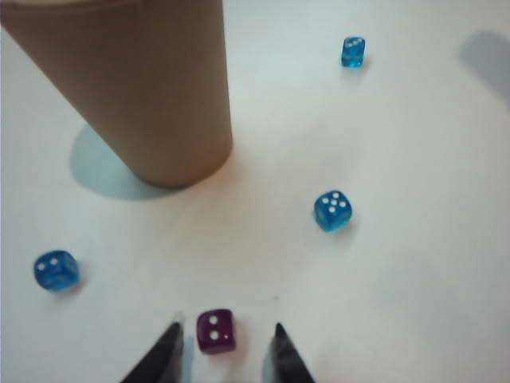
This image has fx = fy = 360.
To face the blue die at (331, 209) head-on, the hand should translate 1.4 inches right and 0.2 inches up.
Distance from the claw tips to the purple die at (215, 323) is estimated at 1.0 inches.
Counting only the direction the gripper points, the blue die at (331, 209) is ahead of the jaw tips by 2.2 inches.
